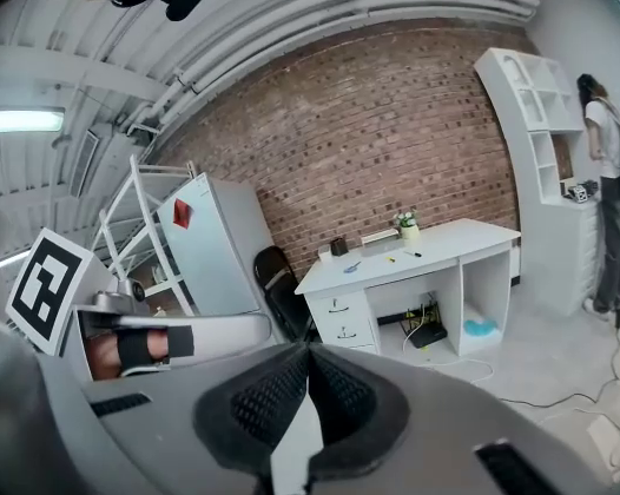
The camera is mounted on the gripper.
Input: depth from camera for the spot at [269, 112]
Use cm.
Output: 127.6 centimetres.
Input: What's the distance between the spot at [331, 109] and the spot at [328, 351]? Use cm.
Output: 156.5 centimetres.
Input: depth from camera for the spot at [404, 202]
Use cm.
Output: 122.5 centimetres.
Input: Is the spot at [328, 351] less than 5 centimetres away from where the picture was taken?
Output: No.
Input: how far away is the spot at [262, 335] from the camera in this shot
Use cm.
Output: 11.8 centimetres.
